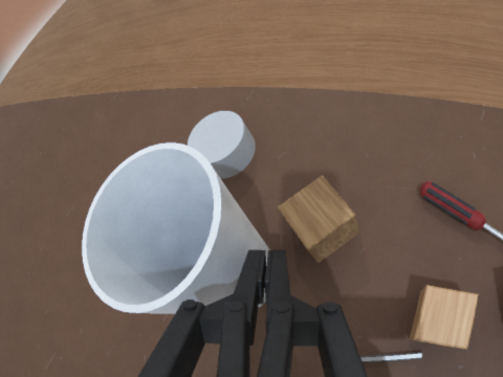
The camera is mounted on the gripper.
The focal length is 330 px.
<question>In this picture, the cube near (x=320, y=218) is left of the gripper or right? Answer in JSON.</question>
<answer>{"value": "right"}</answer>
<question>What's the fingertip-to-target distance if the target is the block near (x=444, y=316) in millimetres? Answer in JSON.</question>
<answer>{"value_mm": 93}</answer>
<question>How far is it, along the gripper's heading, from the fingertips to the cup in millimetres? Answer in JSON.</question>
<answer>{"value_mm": 41}</answer>
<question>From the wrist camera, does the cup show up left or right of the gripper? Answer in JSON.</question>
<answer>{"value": "left"}</answer>
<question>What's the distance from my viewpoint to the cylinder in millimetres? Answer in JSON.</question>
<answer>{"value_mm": 235}</answer>
